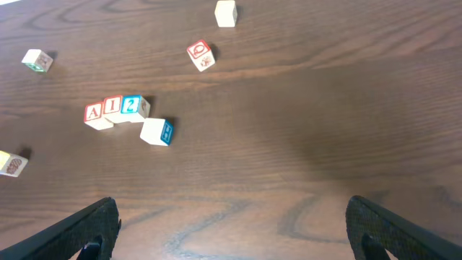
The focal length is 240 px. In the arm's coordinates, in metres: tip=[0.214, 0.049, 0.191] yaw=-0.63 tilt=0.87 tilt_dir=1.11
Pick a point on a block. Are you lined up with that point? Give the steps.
Block: at (156, 133)
Where the gripper would land if lowered vertically: (263, 228)
Offset right in the picture ≈ -0.135 m
Offset up in the picture ≈ 0.117 m
Picture right, in the arm's axes = (cos(yaw), sin(yaw)) = (cos(-0.63), sin(-0.63)) = (0.808, -0.589)
Picture up, in the arm's axes = (-sin(yaw), cos(yaw)) = (0.589, 0.808)
Move = offset right × picture right + offset up × picture up = -0.135 × (0.808, -0.589) + 0.117 × (0.589, 0.808) = (-0.040, 0.174) m
New position = tip + move = (0.214, 0.049) + (-0.040, 0.174) = (0.174, 0.223) m
Length of the move = √((-0.040)² + 0.174²) = 0.179 m
Lined up (within 0.02 m)? 0.179 ≥ 0.02, so no
